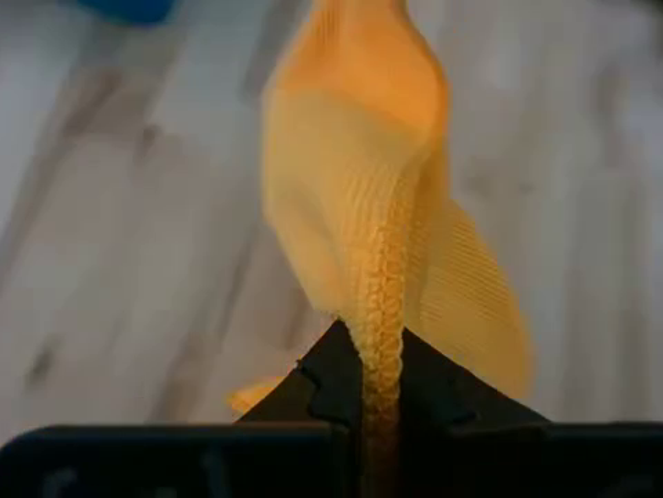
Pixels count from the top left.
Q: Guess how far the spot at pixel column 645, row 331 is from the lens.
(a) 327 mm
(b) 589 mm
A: a
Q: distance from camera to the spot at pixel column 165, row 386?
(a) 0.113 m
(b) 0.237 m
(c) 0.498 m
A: b
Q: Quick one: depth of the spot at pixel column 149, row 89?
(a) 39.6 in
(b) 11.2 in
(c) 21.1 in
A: b
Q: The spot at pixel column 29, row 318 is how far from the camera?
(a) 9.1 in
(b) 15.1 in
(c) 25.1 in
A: a
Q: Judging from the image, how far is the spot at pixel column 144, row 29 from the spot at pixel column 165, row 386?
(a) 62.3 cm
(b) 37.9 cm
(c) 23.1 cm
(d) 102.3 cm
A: c
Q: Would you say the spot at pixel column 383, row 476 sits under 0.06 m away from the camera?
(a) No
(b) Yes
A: a
